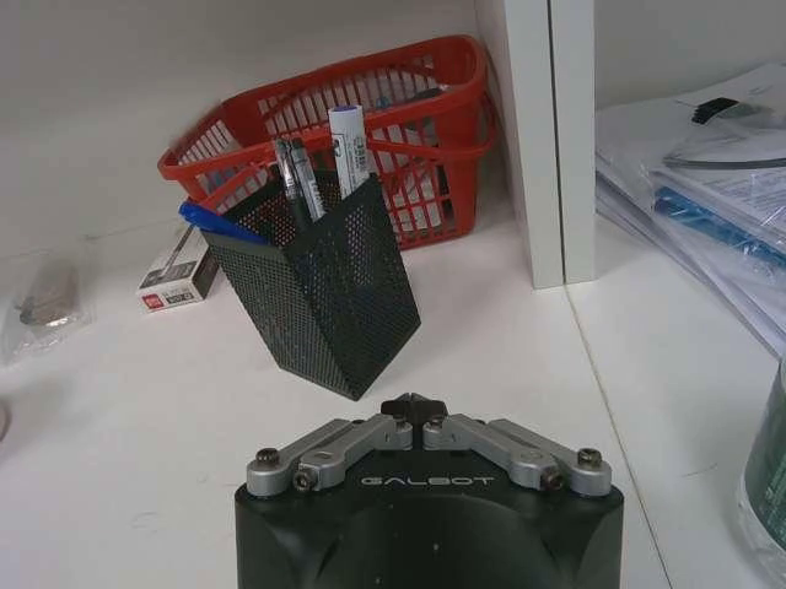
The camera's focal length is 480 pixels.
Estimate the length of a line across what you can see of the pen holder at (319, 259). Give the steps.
Actual size ≈ 13.1 cm
Edge pixels: (273, 179), (383, 368)
Size in the image = sqrt((383 - 273)^2 + (368 - 179)^2) = 219 px
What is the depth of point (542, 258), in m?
0.30
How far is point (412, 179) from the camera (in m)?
0.34
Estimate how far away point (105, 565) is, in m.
0.24
